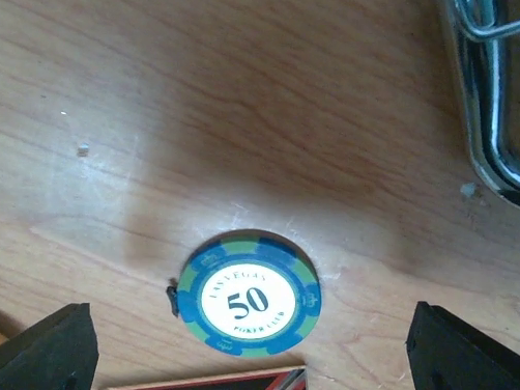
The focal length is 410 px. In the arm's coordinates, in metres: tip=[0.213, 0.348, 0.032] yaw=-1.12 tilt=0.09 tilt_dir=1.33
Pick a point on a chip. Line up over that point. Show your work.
Chip: pixel (249, 294)
Going straight down, the gripper lands at: (257, 286)
Offset right in the image ≈ -0.003 m
Offset up in the image ≈ -0.003 m
Image right, in the arm's axes = (cos(yaw), sin(yaw)) = (cos(-1.12), sin(-1.12)) = (0.436, -0.900)
Image up, in the arm's axes = (-sin(yaw), cos(yaw)) = (0.900, 0.436)
Move = offset right · image right + offset up · image up = -0.003 · (0.436, -0.900) + (-0.003) · (0.900, 0.436) = (-0.004, 0.001) m
Goal = tip + move = (0.213, 0.348) + (-0.004, 0.001) = (0.209, 0.349) m
Distance to move = √((-0.004)² + 0.001²) = 0.004 m
Lined up before moving (within 0.02 m)? 0.004 < 0.02, so yes
